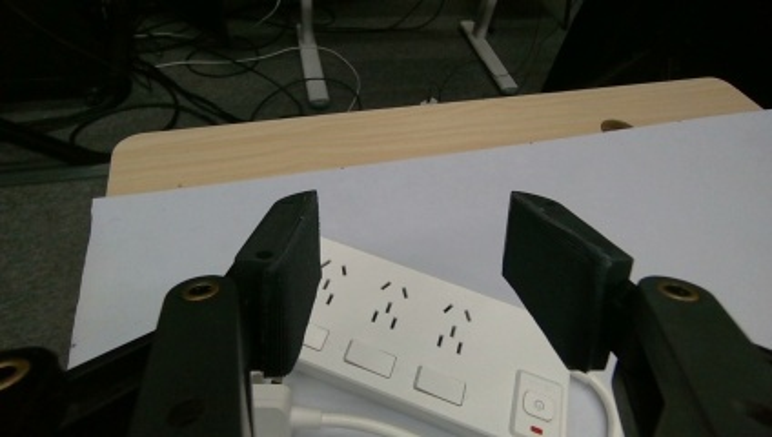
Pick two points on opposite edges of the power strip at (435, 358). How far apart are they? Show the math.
True span ≈ 8.5 cm
Edges: (415, 415), (461, 288)
Apparent span = √((461 − 415)² + (415 − 288)²) = 135 px
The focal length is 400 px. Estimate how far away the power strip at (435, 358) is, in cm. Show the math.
Depth = focal length × true span ÷ apparent span = 400 × 8.5 ÷ 135 = 25.2 cm
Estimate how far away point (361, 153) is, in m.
0.40
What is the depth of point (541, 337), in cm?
25.3
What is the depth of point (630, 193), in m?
0.38
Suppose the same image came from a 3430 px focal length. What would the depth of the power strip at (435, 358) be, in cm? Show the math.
Depth = focal length × true span ÷ apparent span = 3430 × 8.5 ÷ 135 = 216.0 cm
